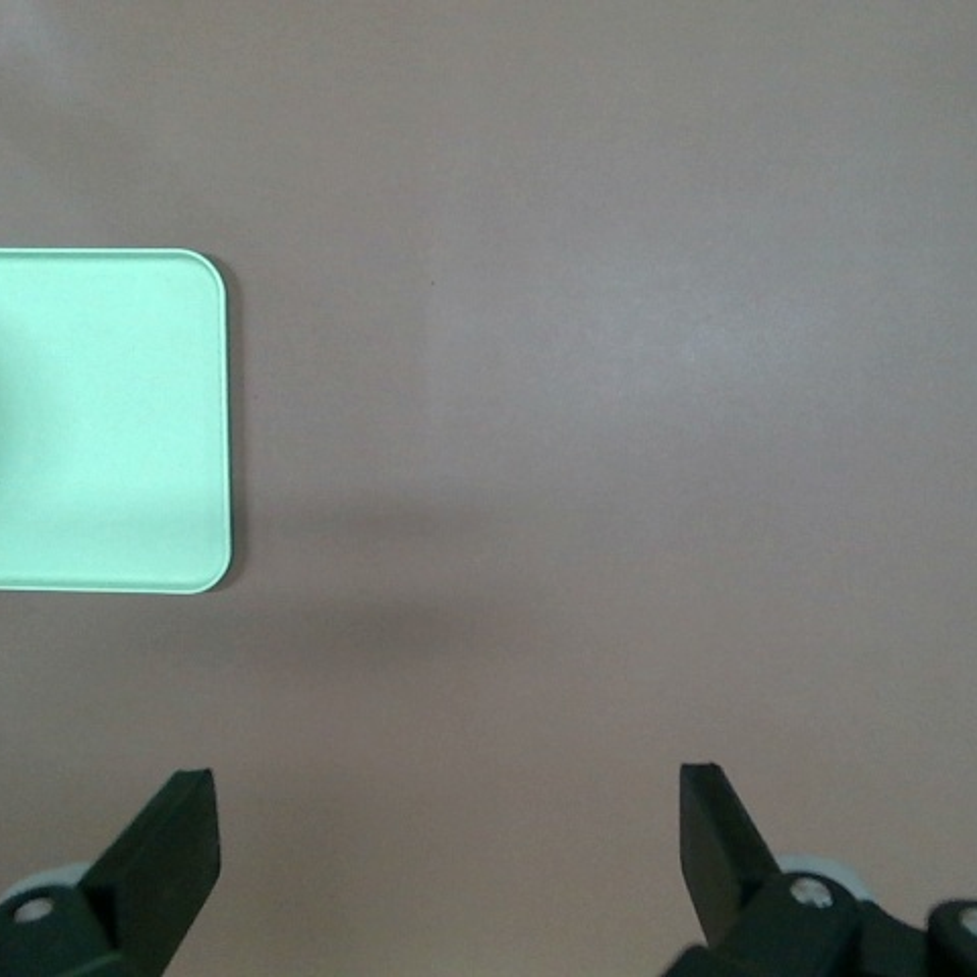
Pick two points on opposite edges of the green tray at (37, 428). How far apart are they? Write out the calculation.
Actual size ≈ 26.7 cm
Edges: (37, 251), (37, 589)
Size in pixels = 589 − 251 = 338 px
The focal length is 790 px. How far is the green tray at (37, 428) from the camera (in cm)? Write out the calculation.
Distance from the camera = focal length × actual size / size in pixels = 790 × 26.7 / 338 = 62.4 cm
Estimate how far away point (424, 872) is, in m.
0.649
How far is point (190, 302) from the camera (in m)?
0.603
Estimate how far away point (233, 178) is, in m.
0.593
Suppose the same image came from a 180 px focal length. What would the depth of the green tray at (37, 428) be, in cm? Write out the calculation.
Distance from the camera = focal length × actual size / size in pixels = 180 × 26.7 / 338 = 14.2 cm
